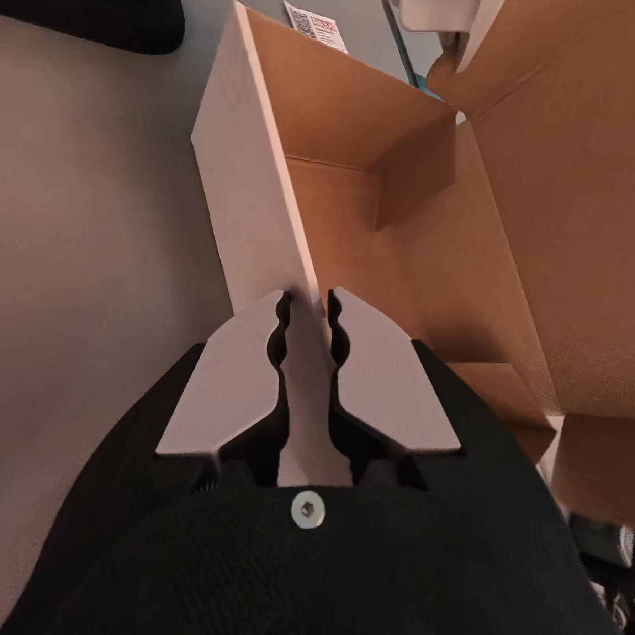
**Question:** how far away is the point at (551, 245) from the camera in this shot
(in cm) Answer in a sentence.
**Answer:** Seen from the camera, the point at (551, 245) lies at a depth of 23.9 cm.

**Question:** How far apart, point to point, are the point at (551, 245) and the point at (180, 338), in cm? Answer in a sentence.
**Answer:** The distance from the point at (551, 245) to the point at (180, 338) is 29.9 cm.

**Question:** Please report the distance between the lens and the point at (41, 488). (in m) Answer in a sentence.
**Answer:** Along the camera's viewing axis, the point at (41, 488) is 0.142 m out.

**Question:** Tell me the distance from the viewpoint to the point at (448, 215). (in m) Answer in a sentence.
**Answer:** In camera coordinates, the point at (448, 215) has a depth of 0.299 m.

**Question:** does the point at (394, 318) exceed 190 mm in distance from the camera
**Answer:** Yes

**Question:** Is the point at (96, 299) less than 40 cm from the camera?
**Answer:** Yes

